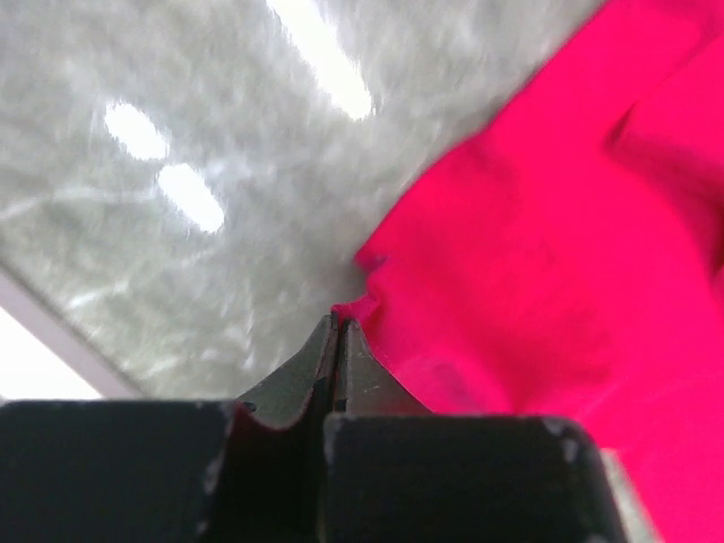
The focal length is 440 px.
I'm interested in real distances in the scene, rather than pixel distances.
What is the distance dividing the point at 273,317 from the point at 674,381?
0.223 metres

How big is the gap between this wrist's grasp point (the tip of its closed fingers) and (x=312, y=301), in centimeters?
6.3

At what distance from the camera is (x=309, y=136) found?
7.38 inches

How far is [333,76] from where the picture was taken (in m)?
0.182

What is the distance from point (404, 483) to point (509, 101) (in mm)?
198

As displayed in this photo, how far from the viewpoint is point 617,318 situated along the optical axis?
22.8 cm

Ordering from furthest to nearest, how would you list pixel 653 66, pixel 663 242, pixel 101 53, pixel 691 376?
1. pixel 691 376
2. pixel 663 242
3. pixel 653 66
4. pixel 101 53

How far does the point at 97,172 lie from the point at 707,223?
0.282 m

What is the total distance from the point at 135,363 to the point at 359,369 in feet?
0.507

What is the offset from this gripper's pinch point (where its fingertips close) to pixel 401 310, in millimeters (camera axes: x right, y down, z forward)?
(25, 0, 63)

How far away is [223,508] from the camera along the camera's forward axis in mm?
36

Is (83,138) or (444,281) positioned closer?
(83,138)

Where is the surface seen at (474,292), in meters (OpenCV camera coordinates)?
(0.056, 0.009, 0.216)

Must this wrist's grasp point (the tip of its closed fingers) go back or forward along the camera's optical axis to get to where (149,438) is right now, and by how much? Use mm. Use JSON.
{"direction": "back", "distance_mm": 117}

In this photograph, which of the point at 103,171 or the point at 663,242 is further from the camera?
the point at 663,242

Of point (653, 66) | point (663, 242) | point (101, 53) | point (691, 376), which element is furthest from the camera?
point (691, 376)

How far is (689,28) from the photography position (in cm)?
19.2

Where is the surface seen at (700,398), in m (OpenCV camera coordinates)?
(0.196, 0.072, 0.252)

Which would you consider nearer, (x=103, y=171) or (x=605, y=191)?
(x=103, y=171)

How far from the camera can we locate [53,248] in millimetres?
187

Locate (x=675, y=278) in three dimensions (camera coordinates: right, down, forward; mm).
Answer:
(163, 2, 227)

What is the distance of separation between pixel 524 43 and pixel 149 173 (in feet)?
0.551

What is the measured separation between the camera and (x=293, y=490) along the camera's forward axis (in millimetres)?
57

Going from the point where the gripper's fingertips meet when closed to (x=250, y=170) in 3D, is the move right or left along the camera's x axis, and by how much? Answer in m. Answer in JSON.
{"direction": "left", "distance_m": 0.041}

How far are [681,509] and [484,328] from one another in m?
0.195

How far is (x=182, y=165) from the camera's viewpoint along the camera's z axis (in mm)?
184

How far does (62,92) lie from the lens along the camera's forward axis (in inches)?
6.70
